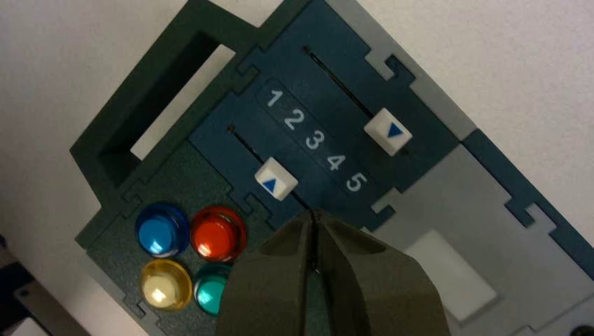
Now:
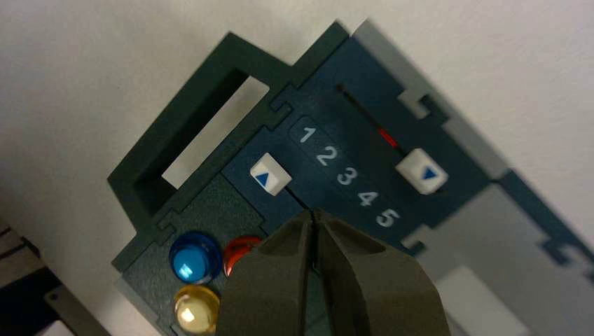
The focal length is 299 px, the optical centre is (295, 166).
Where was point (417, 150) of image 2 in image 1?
[384, 110]
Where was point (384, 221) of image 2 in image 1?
[353, 185]
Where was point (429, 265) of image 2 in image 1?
[399, 231]
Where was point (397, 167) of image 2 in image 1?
[365, 128]
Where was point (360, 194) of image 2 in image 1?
[328, 159]
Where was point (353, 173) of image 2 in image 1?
[321, 136]
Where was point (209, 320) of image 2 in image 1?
[177, 295]
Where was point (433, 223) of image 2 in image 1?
[402, 188]
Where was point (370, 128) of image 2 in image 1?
[337, 90]
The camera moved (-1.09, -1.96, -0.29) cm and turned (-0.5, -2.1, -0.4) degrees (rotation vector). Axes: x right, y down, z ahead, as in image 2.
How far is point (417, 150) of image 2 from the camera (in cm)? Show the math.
Same point in image 1: (384, 110)
Lens distortion: small
With the camera's turn undone = (384, 110) rotated by (0.5, 2.1, 0.4) degrees = (397, 107)
Shift in y = 107 - 150 = -43 px
Pixels from centre = 107 - 166 = -59 px
Depth = (focal length × move down - pixels from centre × move ahead) / shift = (299 × (-1.96) - (-59) × (-0.29)) / (-43) = (-586.04 - 17.11) / (-43) = -603.15 / (-43) = 14.0 cm
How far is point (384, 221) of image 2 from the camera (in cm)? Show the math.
Same point in image 1: (353, 185)
Lens distortion: small
With the camera's turn undone = (353, 185) rotated by (0.5, 2.1, 0.4) degrees = (364, 183)
Shift in y = 183 - 221 = -38 px
Pixels from centre = 183 - 166 = 17 px
Depth = (focal length × move down - pixels from centre × move ahead) / shift = (299 × (-1.96) - 17 × (-0.29)) / (-38) = (-586.04 - (-4.93)) / (-38) = -581.11 / (-38) = 15.3 cm
